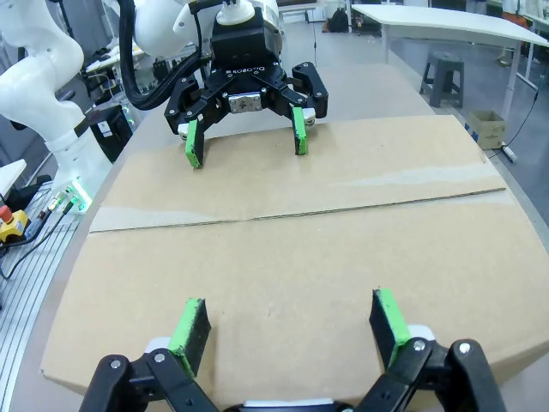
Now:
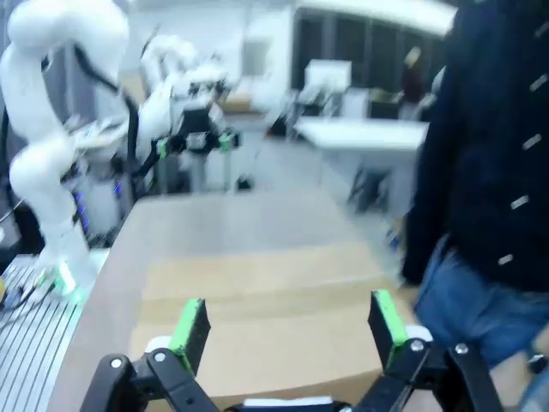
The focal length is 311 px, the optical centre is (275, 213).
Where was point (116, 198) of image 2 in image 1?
hidden
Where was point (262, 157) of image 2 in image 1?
[321, 46]
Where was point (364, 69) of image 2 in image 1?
out of view
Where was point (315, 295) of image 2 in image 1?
[368, 197]
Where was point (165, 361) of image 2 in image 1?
on the gripper
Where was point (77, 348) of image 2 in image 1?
[62, 282]
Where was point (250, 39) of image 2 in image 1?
out of view
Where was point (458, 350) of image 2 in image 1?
on the gripper
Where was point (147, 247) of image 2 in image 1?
[161, 144]
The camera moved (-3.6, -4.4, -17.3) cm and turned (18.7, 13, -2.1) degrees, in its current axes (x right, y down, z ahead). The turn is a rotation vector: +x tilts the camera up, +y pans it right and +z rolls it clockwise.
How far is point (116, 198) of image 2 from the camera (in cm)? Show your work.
In image 1: hidden, so can't triangulate
Depth ≈ 209.5 cm
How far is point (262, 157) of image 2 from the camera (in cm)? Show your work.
In image 1: (321, 46)
Lens distortion: too large to triangulate
Depth ≈ 385.1 cm
